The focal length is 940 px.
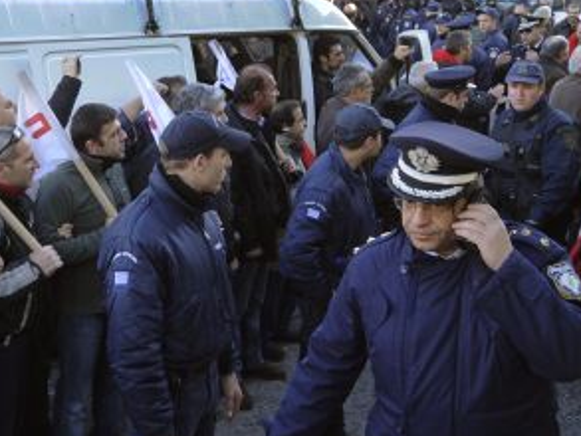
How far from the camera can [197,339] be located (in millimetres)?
3209

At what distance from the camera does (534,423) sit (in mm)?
2516

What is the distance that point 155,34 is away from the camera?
6.57 metres

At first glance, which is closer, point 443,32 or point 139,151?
point 139,151

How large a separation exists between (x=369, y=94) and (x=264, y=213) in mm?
1584

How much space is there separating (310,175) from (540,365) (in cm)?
233

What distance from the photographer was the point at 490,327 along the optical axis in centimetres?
242

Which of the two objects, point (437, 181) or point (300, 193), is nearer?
point (437, 181)

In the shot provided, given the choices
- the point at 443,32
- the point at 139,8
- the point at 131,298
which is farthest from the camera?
the point at 443,32

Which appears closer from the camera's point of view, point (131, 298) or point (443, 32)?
point (131, 298)

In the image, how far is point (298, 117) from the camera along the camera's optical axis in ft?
20.1

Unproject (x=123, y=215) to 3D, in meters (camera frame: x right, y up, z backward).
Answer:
(-0.57, 0.01, -3.19)

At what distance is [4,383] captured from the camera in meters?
4.02

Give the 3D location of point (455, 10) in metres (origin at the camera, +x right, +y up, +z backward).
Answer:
(3.16, 4.02, -18.77)

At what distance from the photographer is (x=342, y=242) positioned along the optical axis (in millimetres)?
4540

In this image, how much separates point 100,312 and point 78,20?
254cm

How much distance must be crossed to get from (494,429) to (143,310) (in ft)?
3.79

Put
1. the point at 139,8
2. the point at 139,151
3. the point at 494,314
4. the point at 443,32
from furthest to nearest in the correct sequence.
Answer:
the point at 443,32, the point at 139,8, the point at 139,151, the point at 494,314

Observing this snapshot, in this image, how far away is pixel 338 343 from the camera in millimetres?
2781

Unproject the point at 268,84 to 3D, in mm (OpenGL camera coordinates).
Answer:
(-138, 823, -5822)

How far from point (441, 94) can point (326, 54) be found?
267cm

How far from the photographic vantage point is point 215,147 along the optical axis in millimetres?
3213

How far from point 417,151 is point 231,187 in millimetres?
2917
